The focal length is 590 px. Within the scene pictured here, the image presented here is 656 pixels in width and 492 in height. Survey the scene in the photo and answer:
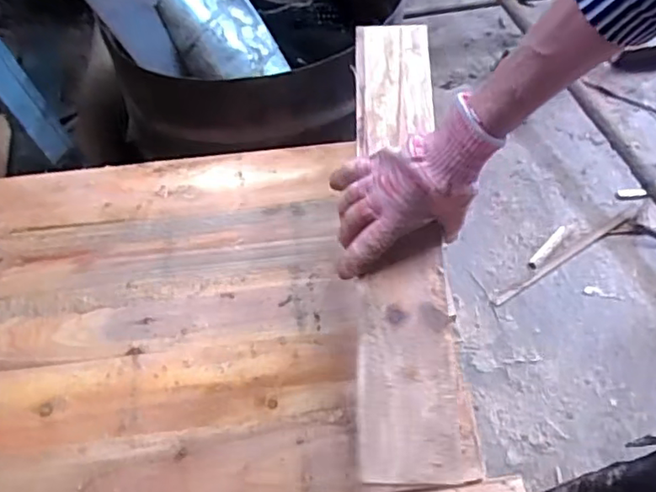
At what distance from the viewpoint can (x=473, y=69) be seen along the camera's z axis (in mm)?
1719

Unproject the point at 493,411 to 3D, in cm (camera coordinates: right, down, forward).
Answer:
(31.6, 31.5, 112.6)

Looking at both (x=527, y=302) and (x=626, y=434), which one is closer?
(x=626, y=434)

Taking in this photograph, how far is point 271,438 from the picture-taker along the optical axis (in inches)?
22.05

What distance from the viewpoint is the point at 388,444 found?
48.1 centimetres

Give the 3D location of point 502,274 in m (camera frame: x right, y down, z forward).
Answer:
(0.373, 0.060, 1.266)

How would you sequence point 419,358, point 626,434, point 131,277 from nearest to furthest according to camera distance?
1. point 419,358
2. point 131,277
3. point 626,434

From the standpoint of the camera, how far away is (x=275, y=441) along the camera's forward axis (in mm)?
558

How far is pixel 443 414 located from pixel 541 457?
27.98 inches

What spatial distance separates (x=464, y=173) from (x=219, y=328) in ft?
0.970

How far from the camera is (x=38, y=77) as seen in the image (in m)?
1.620

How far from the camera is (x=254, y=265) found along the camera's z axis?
655mm

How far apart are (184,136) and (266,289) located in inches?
18.45

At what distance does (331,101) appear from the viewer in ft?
3.347

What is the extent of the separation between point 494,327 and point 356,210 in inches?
29.46

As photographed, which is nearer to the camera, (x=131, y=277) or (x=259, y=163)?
(x=131, y=277)

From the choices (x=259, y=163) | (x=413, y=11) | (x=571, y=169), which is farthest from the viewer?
(x=413, y=11)

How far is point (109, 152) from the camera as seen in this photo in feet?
4.686

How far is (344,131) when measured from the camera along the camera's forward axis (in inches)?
43.23

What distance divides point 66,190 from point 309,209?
0.950ft

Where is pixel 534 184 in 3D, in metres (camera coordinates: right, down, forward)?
(0.475, -0.143, 1.365)

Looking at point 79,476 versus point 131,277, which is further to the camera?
point 131,277

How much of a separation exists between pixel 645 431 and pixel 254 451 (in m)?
0.879
